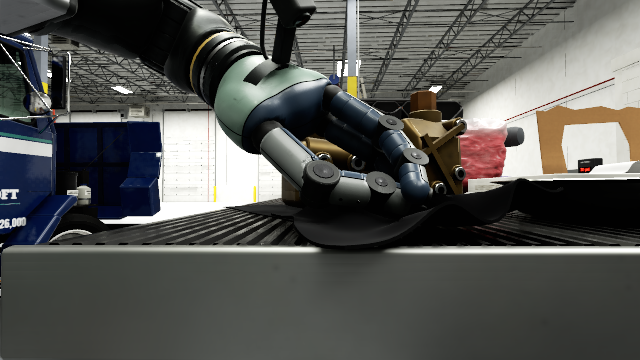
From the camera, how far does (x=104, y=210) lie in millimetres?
4811

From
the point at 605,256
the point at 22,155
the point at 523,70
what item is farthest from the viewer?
the point at 523,70

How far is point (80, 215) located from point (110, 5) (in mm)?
3644

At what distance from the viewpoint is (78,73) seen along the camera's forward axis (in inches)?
826.26

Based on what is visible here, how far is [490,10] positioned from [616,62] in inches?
365.48

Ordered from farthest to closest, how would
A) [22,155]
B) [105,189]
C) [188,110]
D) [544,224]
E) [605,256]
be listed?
[188,110] > [105,189] > [22,155] > [544,224] > [605,256]

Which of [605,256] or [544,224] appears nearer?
[605,256]

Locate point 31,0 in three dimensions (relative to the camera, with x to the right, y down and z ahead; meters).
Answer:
(-0.149, -0.092, 0.172)

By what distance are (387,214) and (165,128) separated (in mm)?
28628

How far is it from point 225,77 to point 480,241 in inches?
7.27

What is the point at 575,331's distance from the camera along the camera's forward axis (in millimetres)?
126

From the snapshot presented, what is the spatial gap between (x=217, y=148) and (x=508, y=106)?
19.70 m

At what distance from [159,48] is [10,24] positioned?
0.09 meters

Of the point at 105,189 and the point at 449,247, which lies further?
the point at 105,189

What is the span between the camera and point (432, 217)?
0.16 meters

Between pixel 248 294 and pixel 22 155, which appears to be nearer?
pixel 248 294

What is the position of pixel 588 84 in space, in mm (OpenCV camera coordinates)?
(9978, -3549, 12400)

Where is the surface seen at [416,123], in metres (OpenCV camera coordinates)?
(0.122, -0.071, 0.420)

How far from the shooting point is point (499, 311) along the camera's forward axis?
0.417 ft

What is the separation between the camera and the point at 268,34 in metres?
15.74

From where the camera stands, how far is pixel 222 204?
21.61 meters

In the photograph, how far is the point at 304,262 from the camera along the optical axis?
5.12 inches

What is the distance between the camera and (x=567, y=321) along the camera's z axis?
126 millimetres
